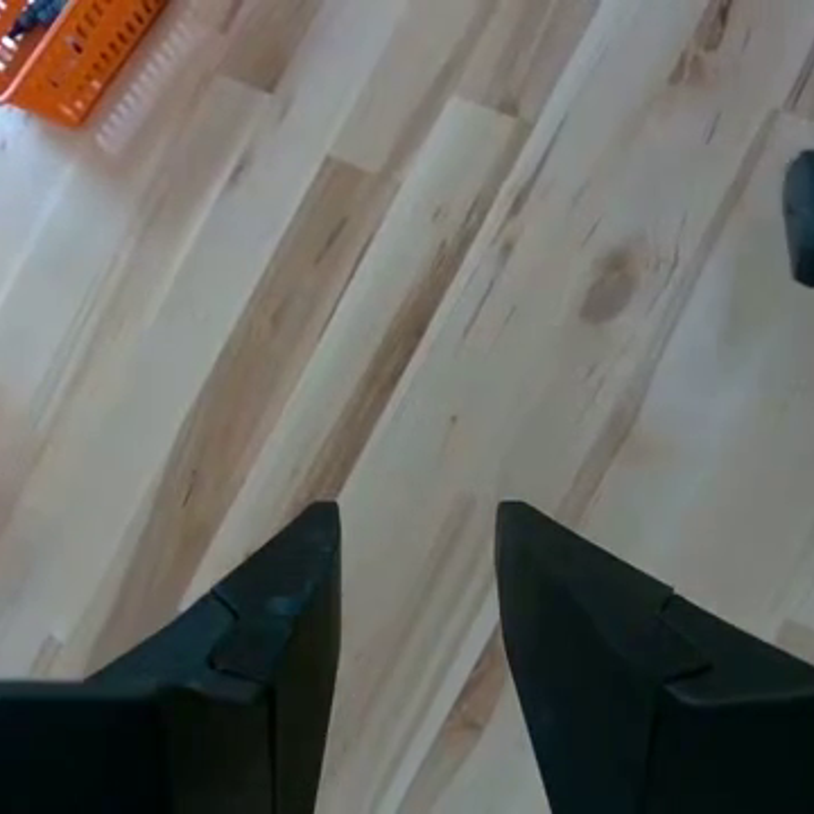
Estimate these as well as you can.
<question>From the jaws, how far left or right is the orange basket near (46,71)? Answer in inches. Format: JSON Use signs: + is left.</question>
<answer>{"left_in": 6.6}</answer>
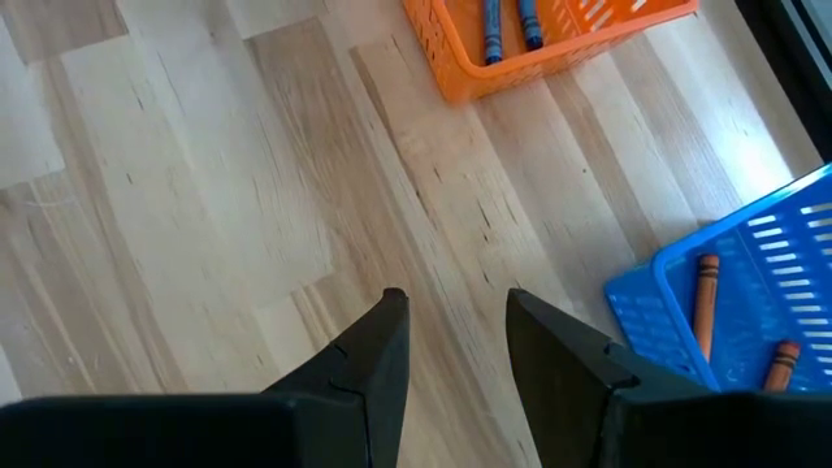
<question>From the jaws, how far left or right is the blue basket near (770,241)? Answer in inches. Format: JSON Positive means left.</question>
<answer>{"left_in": -6.6}</answer>
